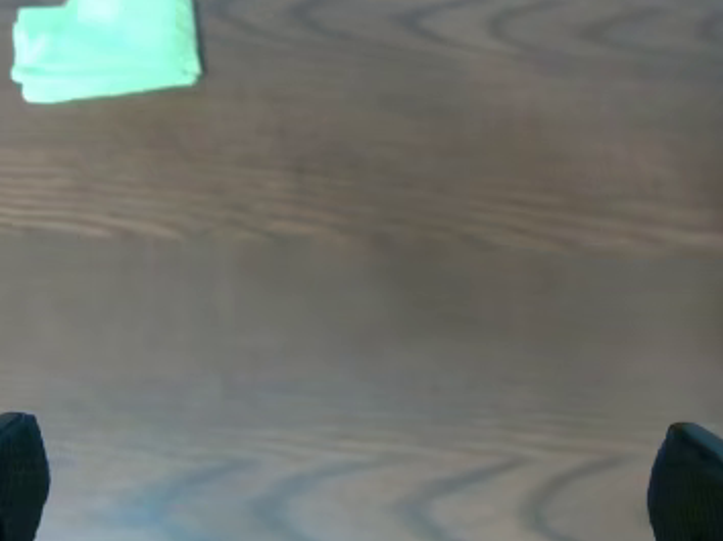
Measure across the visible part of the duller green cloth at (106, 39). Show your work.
Actual size ≈ 16.3 cm
Endpoints: (14, 50), (195, 29)
Size in pixels = √((195 − 14)² + (50 − 29)²) = 182 px
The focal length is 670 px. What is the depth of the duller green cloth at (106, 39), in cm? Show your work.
Depth = focal length × actual size ÷ size in pixels = 670 × 16.3 ÷ 182 = 60.0 cm
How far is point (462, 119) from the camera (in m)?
0.653
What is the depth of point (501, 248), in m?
0.603
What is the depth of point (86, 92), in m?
0.618
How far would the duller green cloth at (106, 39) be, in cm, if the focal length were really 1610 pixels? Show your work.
Depth = focal length × actual size ÷ size in pixels = 1610 × 16.3 ÷ 182 = 144.2 cm
